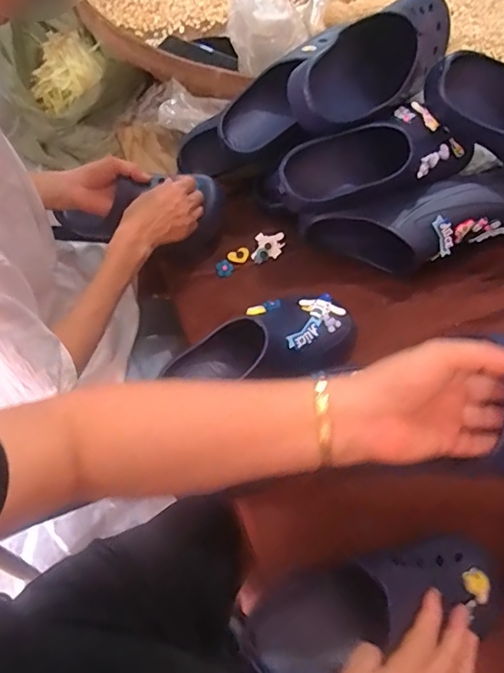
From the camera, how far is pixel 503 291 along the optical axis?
28.56 inches

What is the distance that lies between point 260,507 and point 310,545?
67 millimetres

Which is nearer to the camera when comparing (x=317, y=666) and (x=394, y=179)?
(x=317, y=666)

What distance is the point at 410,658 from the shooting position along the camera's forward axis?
42.1 centimetres

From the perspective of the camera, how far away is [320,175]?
0.647 metres

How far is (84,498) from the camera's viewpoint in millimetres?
343

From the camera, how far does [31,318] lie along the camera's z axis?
0.495 meters

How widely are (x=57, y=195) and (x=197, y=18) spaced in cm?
61.1

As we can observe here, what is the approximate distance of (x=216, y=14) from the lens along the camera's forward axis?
1.041 metres

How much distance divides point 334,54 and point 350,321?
12.49 inches

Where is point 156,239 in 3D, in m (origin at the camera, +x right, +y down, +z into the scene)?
(-0.119, -0.121, 0.620)

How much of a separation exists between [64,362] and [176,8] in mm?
862

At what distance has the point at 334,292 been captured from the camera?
737mm

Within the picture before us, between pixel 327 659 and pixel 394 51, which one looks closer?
pixel 327 659

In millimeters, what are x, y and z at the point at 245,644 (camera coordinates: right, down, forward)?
(-6, 289, 471)

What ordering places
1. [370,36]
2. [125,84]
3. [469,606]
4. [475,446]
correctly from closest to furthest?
[475,446] < [469,606] < [370,36] < [125,84]

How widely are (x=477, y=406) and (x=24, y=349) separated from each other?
0.414m

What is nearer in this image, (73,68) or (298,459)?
(298,459)

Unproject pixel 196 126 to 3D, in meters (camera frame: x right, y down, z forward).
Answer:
(-0.094, -0.351, 0.828)

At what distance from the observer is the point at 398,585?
0.461m

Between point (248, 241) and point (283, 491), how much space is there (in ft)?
1.286

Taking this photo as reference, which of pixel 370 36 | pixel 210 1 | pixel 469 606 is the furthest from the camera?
pixel 210 1

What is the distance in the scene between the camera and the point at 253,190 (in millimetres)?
824
